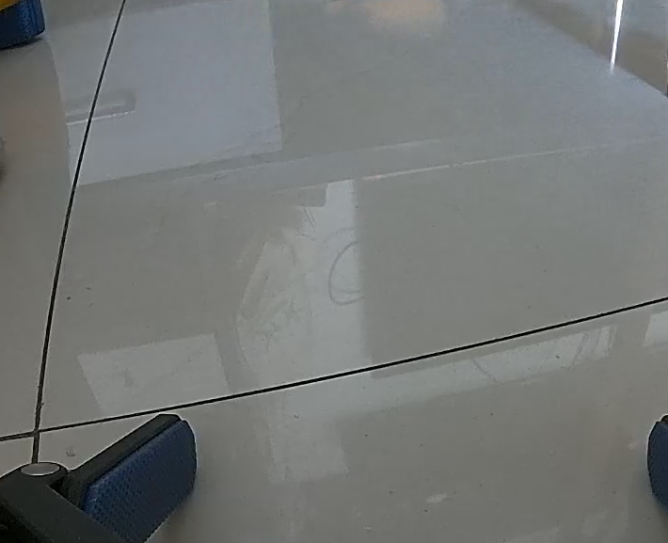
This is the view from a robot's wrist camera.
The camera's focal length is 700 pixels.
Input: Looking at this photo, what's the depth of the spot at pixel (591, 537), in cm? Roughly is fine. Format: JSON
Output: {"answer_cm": 15}
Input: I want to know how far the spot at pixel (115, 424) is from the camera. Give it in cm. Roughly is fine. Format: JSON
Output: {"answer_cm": 19}
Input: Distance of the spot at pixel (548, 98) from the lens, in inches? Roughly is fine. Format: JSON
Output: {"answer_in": 13}
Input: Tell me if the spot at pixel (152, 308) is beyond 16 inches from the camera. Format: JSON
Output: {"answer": false}
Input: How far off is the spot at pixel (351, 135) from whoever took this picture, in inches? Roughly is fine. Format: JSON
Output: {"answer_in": 12}
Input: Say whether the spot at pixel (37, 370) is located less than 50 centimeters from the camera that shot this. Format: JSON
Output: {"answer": true}
